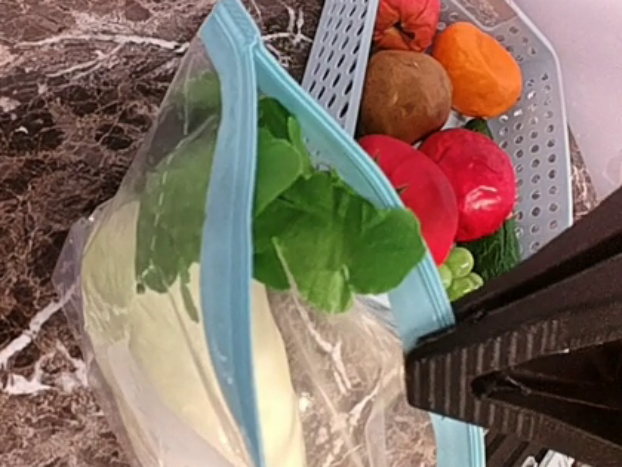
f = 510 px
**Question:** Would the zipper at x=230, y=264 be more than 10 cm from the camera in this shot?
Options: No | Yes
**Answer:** No

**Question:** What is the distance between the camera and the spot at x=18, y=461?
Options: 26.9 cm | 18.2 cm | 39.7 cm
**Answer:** 18.2 cm

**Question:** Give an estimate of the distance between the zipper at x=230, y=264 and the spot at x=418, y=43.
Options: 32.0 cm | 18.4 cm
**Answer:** 32.0 cm

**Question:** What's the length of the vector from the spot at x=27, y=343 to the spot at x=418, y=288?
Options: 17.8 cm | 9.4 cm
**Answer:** 17.8 cm

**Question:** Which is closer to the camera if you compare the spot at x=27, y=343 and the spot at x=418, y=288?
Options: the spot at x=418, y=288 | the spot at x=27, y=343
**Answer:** the spot at x=418, y=288

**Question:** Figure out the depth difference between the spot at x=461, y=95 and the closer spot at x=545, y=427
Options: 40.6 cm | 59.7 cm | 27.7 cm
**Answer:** 27.7 cm

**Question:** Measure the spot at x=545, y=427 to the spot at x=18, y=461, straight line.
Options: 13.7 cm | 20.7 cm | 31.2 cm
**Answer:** 20.7 cm

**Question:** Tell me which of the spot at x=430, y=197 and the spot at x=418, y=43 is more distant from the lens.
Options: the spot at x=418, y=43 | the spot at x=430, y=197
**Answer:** the spot at x=418, y=43

